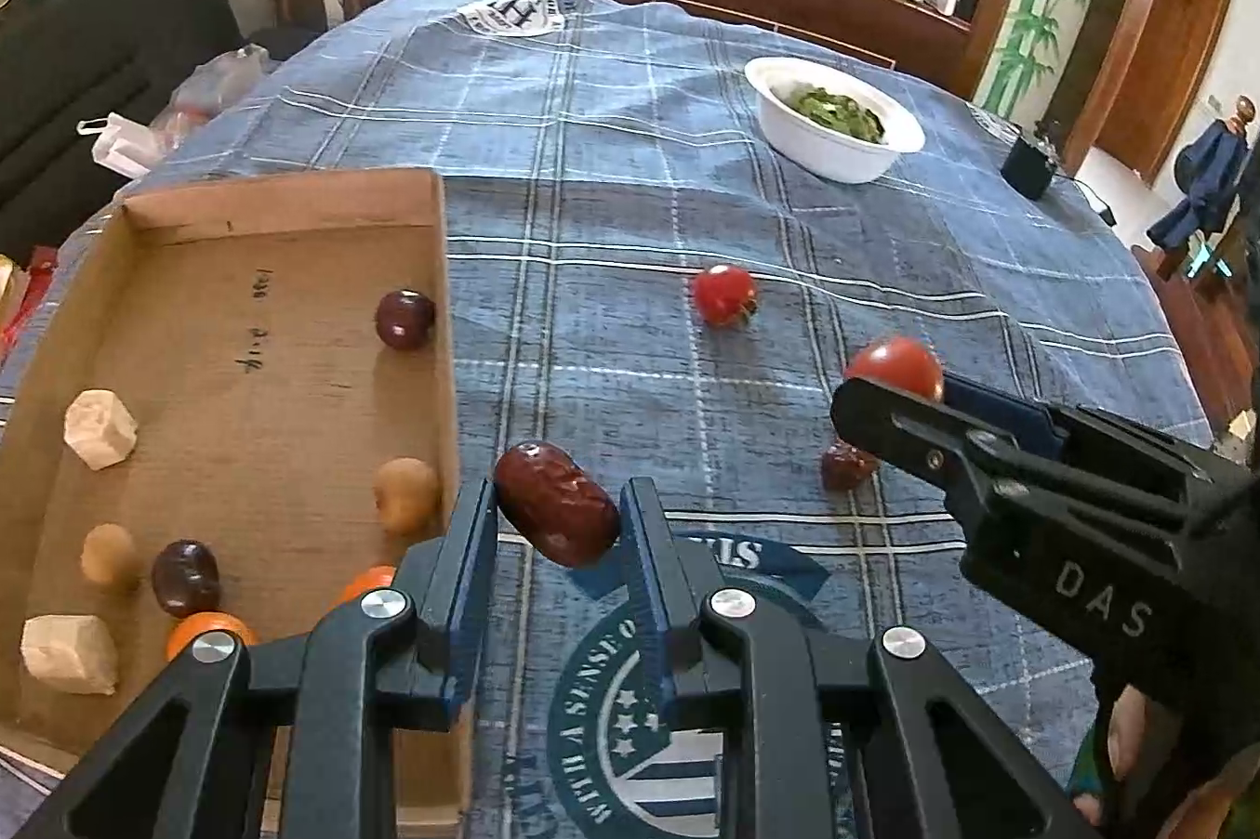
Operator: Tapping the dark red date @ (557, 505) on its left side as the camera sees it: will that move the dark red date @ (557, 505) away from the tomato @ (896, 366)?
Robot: no
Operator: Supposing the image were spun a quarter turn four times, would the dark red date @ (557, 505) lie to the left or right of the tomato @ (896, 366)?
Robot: left
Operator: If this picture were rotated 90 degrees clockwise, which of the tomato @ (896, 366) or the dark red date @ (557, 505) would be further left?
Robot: the dark red date
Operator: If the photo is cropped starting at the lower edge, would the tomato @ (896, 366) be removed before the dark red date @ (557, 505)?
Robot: no
